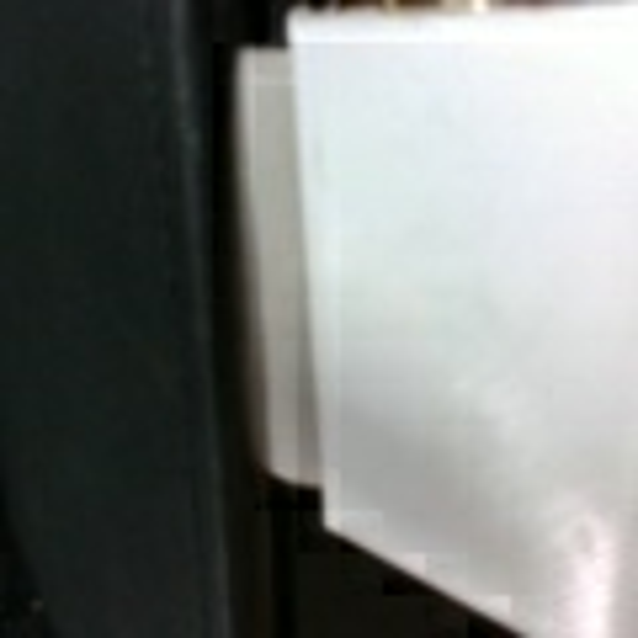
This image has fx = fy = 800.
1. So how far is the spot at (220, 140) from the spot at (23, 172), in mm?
63 mm
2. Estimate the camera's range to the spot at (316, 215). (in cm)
6.2 cm
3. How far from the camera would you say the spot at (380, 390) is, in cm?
6.3 cm
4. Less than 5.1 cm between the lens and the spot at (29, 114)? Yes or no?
no
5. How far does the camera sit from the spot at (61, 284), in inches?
4.6 in
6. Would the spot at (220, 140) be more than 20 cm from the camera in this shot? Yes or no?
no
